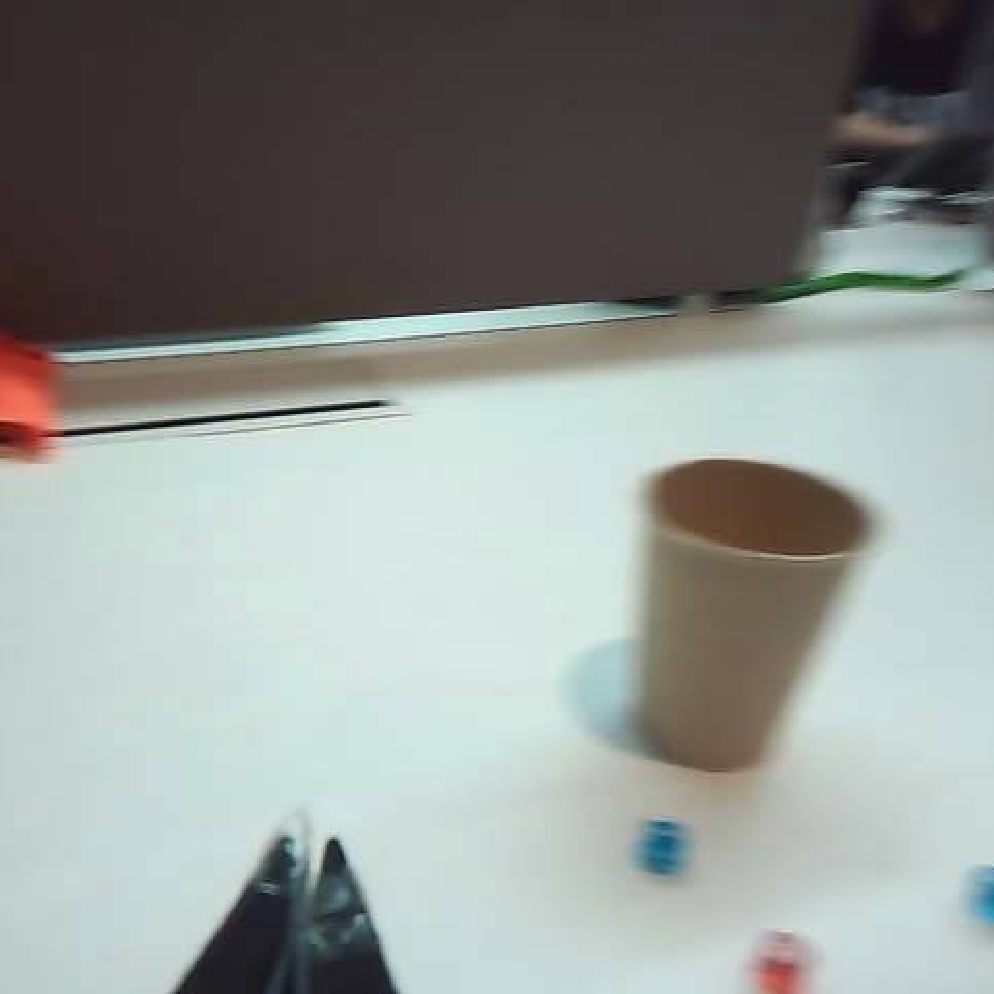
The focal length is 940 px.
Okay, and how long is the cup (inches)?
4.2 in

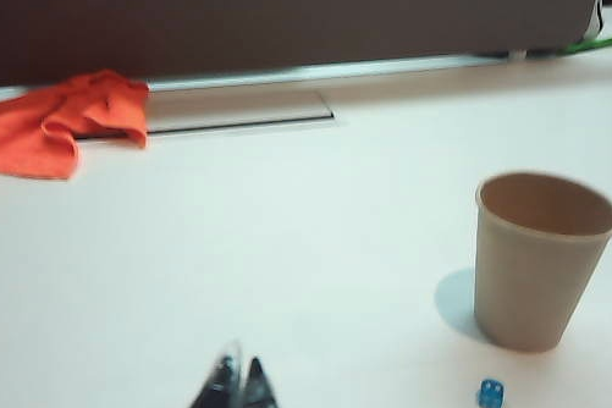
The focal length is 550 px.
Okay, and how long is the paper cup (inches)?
4.3 in

